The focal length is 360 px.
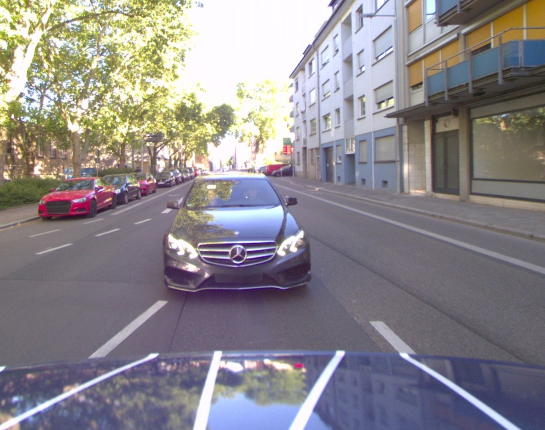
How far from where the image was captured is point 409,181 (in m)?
18.1

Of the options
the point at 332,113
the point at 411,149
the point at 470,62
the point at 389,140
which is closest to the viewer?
the point at 470,62

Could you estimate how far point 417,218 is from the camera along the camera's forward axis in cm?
1264

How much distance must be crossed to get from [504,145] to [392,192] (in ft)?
20.9

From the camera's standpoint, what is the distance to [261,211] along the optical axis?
5.92m

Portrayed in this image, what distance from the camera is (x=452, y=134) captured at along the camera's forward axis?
14748 mm

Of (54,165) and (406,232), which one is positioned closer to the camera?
(406,232)

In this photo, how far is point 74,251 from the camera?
7353 millimetres

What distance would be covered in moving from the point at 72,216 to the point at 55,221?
1.50m

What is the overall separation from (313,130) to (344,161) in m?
10.4

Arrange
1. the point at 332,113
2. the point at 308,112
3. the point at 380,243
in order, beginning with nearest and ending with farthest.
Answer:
the point at 380,243
the point at 332,113
the point at 308,112

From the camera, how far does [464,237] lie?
936 centimetres

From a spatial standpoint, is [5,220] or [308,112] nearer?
[5,220]

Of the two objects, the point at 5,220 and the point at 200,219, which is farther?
the point at 5,220

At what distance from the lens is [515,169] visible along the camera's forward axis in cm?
1413

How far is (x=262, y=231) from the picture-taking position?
15.4 feet

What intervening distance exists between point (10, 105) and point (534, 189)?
1851 centimetres

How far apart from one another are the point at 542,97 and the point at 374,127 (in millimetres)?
10869

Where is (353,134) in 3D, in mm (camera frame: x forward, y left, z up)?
(25039, -5205, 5535)

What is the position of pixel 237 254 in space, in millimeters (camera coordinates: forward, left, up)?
(4078, 427, -418)

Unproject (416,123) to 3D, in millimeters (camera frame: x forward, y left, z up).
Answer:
(17655, -6523, 4342)

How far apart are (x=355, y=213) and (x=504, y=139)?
5.93m

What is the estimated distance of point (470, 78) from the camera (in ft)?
36.3
